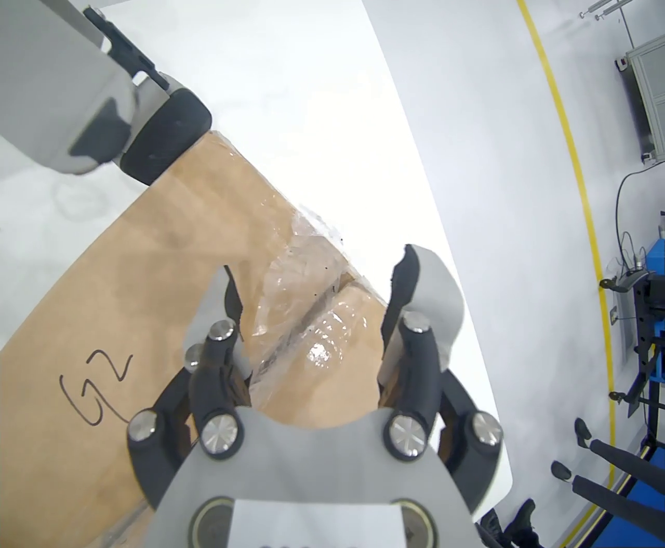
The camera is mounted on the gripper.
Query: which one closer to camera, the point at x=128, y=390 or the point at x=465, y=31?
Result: The point at x=128, y=390.
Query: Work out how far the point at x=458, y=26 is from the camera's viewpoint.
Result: 123.4 cm.
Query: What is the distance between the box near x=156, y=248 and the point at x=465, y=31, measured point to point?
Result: 192.8 cm.
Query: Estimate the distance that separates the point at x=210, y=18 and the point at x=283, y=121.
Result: 15.2 cm.
